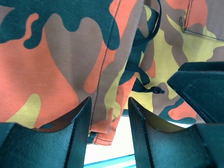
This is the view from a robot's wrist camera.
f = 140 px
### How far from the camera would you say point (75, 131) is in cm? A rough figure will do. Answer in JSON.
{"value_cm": 8}

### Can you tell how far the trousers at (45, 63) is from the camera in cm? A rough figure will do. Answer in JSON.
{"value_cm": 13}

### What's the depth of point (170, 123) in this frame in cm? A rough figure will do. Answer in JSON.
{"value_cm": 8}

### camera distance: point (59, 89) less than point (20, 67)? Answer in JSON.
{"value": false}

